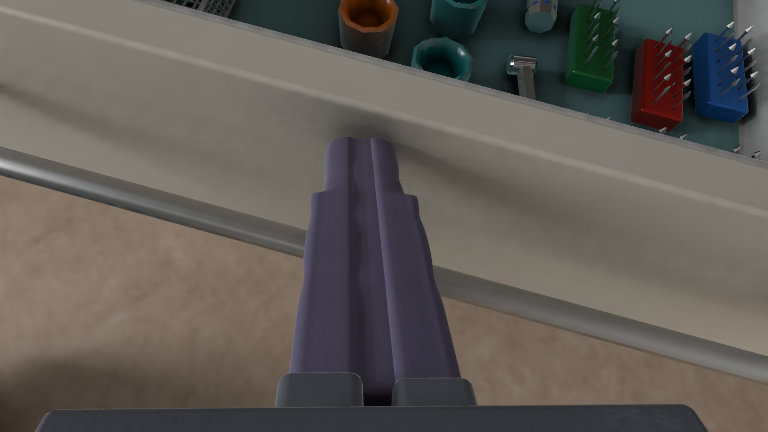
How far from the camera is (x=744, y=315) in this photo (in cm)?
21.6

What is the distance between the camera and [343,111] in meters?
0.156

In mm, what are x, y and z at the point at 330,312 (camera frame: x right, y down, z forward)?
(-10, 17, 91)

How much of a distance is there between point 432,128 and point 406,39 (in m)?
0.196

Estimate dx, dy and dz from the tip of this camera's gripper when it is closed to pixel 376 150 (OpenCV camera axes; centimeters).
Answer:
(0.6, -0.2, -1.4)

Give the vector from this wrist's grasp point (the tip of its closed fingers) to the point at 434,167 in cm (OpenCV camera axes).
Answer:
(2.5, 0.2, 0.5)

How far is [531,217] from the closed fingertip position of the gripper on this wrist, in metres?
0.068

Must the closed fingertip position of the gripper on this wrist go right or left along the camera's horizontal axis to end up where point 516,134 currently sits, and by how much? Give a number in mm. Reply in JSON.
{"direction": "right", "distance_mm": 48}

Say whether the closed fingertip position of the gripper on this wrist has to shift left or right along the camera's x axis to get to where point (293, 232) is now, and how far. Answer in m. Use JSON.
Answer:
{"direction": "left", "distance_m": 0.023}

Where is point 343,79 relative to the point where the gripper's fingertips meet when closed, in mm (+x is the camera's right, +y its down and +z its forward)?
(-4, -24, -13)

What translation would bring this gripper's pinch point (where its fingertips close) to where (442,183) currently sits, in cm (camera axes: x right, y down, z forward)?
(2.9, 0.7, 1.3)

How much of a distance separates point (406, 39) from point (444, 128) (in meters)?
0.196

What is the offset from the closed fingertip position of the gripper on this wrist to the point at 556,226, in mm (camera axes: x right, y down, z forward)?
(72, 22, 20)

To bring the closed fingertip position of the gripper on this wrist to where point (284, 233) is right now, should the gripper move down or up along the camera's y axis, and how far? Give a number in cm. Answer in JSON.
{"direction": "down", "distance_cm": 2.4}

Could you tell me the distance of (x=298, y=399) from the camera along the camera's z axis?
72 mm

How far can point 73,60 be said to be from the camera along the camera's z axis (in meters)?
0.169

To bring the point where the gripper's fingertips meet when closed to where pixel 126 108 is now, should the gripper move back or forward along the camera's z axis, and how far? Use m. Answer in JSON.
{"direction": "forward", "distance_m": 0.022}

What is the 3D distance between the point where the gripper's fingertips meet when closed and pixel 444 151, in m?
0.028

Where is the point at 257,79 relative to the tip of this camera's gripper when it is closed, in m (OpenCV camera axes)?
(-0.030, -0.023, -0.014)

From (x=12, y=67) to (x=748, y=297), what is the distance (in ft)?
0.958
